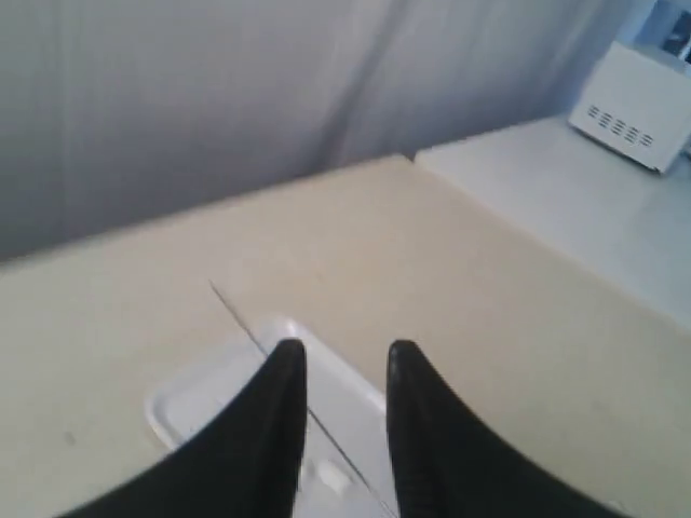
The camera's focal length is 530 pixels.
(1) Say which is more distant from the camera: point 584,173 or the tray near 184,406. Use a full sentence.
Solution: As for point 584,173 and the tray near 184,406, the farther away is point 584,173.
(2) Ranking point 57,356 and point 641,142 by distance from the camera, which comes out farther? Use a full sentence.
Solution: Between point 57,356 and point 641,142, the greater distance from the camera belongs to point 641,142.
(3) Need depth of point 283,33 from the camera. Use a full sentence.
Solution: The distance from the camera to point 283,33 is 31.5 inches.
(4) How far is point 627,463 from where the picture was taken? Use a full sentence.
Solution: In camera coordinates, point 627,463 has a depth of 23.1 inches.
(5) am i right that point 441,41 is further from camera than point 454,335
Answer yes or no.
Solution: yes
